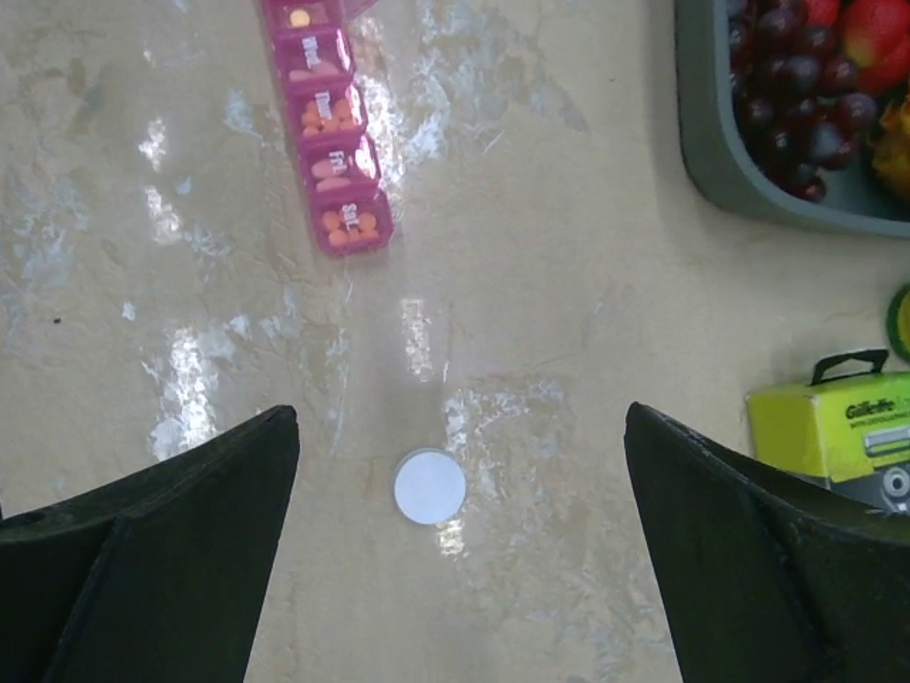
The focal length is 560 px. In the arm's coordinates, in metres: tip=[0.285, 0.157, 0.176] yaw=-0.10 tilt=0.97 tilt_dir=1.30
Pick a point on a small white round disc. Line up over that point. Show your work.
Small white round disc: at (431, 484)
Where the gripper would land: (394, 404)
Gap right in the image ≈ 0.018 m
Gap up in the image ≈ -0.042 m
Image right, in the arm's axes = (cos(yaw), sin(yaw)) = (cos(-0.10), sin(-0.10)) = (0.995, -0.100)
Image up, in the arm's axes = (-sin(yaw), cos(yaw)) = (0.100, 0.995)
Move = gap right × image right + gap up × image up = 0.018 × (0.995, -0.100) + (-0.042) × (0.100, 0.995) = (0.014, -0.044) m
Target = tip + move = (0.285, 0.157) + (0.014, -0.044) = (0.299, 0.113) m
Distance to move = √(0.014² + (-0.044)²) = 0.046 m
Lined up already (within 0.02 m)? 0.046 ≥ 0.02, so no
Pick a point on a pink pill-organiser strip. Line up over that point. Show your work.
Pink pill-organiser strip: at (310, 43)
Where the gripper would land: (394, 404)
Gap right in the image ≈ -0.048 m
Gap up in the image ≈ 0.184 m
Image right, in the arm's axes = (cos(yaw), sin(yaw)) = (cos(-0.10), sin(-0.10)) = (0.995, -0.100)
Image up, in the arm's axes = (-sin(yaw), cos(yaw)) = (0.100, 0.995)
Move = gap right × image right + gap up × image up = -0.048 × (0.995, -0.100) + 0.184 × (0.100, 0.995) = (-0.029, 0.188) m
Target = tip + move = (0.285, 0.157) + (-0.029, 0.188) = (0.256, 0.345) m
Distance to move = √((-0.029)² + 0.188²) = 0.190 m
Lined up already (within 0.02 m)? 0.190 ≥ 0.02, so no
